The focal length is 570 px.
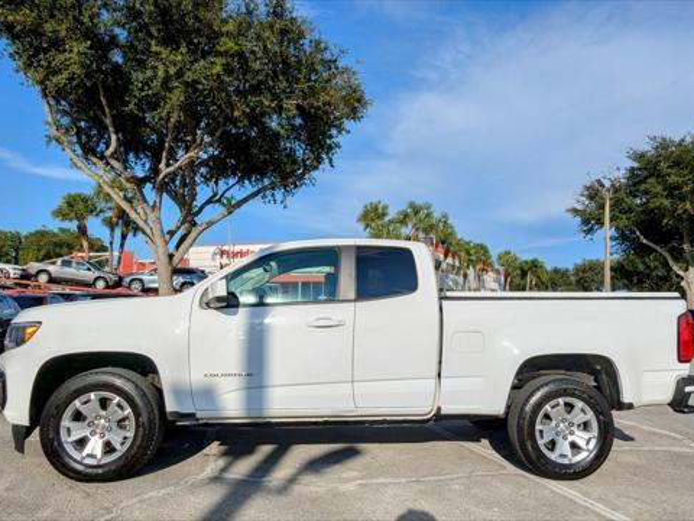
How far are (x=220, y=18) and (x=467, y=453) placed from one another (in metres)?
15.7

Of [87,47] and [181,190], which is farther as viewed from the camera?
[181,190]

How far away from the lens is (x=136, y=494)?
13.7 ft

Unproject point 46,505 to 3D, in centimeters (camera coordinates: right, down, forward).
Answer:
(-207, 169, 394)

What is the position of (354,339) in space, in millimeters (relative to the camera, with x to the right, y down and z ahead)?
(62, 630, 4575)

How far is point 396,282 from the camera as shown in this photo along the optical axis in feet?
15.8

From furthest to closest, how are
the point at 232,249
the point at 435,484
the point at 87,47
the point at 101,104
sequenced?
the point at 232,249 → the point at 101,104 → the point at 87,47 → the point at 435,484

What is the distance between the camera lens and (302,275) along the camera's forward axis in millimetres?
4860

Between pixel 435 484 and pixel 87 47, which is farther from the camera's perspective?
pixel 87 47

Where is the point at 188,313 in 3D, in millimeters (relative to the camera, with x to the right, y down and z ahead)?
(-1269, 423, 4572)

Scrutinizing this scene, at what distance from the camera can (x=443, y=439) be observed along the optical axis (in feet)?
19.2

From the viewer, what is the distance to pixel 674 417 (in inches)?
289

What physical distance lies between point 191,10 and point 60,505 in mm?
16053

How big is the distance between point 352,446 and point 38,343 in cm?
288

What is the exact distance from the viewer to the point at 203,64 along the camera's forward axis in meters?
16.6

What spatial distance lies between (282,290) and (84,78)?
15912mm

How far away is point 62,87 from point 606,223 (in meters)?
24.0

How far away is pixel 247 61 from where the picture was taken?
17.4 m

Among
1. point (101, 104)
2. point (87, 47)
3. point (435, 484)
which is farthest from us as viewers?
point (101, 104)

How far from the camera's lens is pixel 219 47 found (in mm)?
16690

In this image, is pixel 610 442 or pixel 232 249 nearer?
pixel 610 442

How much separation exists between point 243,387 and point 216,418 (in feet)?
1.13

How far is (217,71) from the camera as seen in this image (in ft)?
54.0
